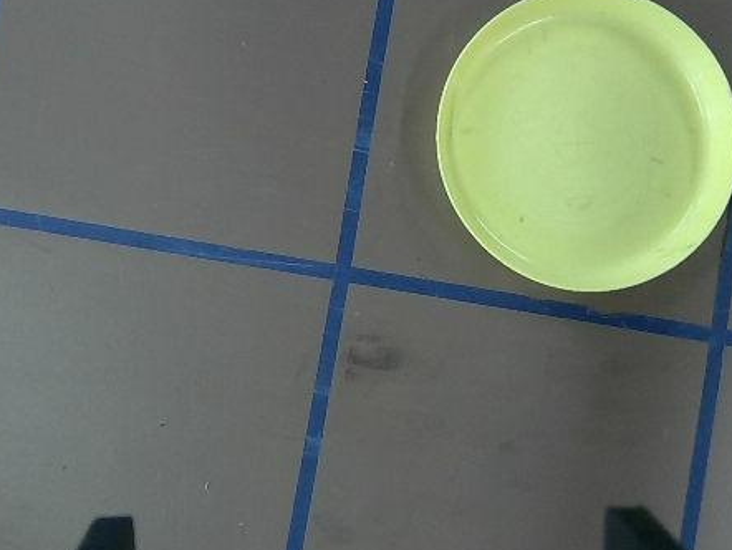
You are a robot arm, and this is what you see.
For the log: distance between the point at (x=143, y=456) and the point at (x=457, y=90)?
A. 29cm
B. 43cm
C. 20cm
A.
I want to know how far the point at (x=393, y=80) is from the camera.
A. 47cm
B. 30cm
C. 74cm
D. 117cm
A.
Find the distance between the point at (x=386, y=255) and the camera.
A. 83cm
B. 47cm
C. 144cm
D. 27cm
B.
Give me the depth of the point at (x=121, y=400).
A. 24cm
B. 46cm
B.
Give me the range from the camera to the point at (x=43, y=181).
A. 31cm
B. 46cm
B.
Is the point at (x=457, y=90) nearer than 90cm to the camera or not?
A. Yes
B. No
A.
